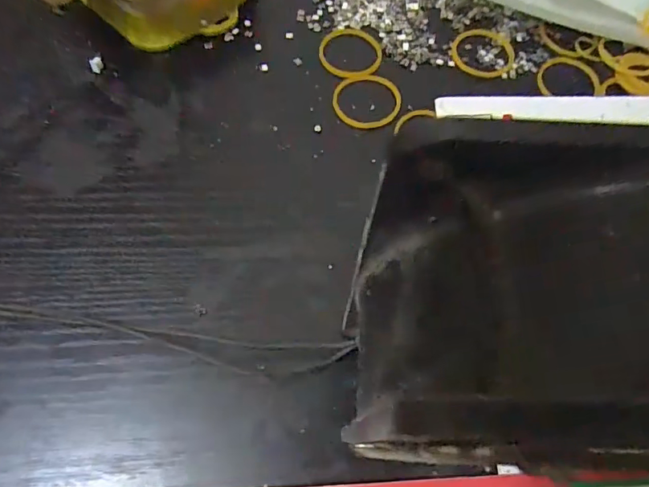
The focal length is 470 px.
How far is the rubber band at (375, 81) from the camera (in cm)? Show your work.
Edges: (331, 102), (401, 102)
Actual span ≈ 3.2 cm
Span in pixels = 401 - 331 = 70 px
Distance = focal length × actual span / span in pixels = 470 × 3.2 / 70 = 21.5 cm
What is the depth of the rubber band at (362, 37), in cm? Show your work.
Edges: (318, 53), (382, 53)
Actual span ≈ 3.0 cm
Span in pixels = 382 - 318 = 64 px
Distance = focal length × actual span / span in pixels = 470 × 3.0 / 64 = 22.0 cm
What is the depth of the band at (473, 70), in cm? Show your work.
Edges: (450, 53), (515, 53)
Actual span ≈ 3.1 cm
Span in pixels = 515 - 450 = 65 px
Distance = focal length × actual span / span in pixels = 470 × 3.1 / 65 = 22.4 cm
